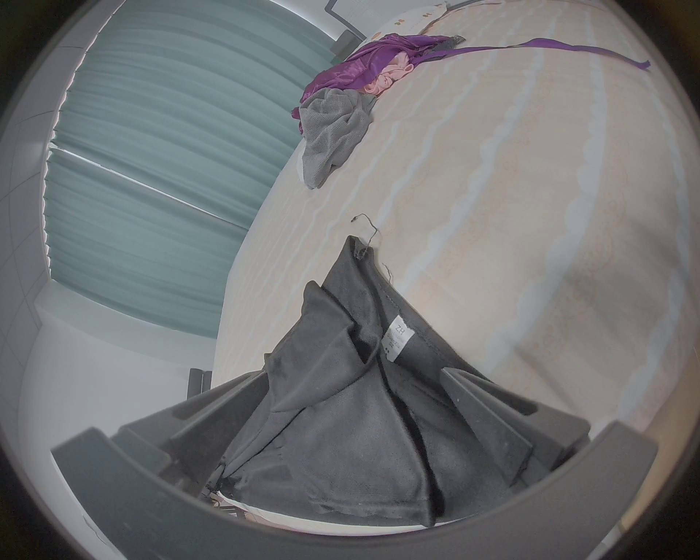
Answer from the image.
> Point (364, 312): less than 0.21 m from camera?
Yes
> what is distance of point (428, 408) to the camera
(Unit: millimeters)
87 mm
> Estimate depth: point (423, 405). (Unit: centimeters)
9.0 cm
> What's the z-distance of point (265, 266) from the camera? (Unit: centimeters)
46.0 cm
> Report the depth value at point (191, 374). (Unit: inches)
63.6 in
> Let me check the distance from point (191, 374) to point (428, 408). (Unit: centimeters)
259.8 cm
